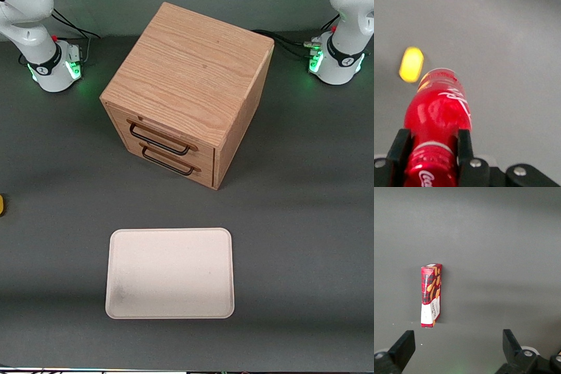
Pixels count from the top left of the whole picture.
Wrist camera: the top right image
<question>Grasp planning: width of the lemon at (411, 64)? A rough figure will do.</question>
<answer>5cm</answer>
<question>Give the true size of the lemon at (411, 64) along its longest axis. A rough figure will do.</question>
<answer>8cm</answer>
